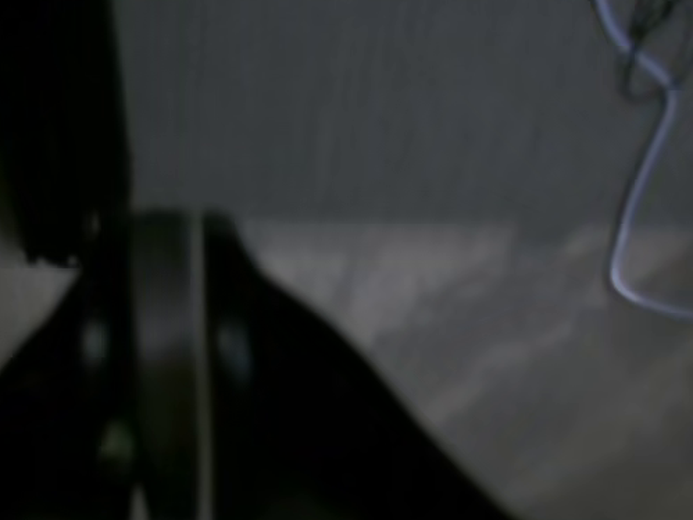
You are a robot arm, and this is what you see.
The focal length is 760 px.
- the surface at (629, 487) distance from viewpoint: 1136mm.
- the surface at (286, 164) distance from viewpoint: 744mm.
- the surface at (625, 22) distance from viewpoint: 736mm.
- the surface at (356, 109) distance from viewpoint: 728mm.
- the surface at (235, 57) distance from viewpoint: 675mm.
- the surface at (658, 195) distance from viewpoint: 849mm.
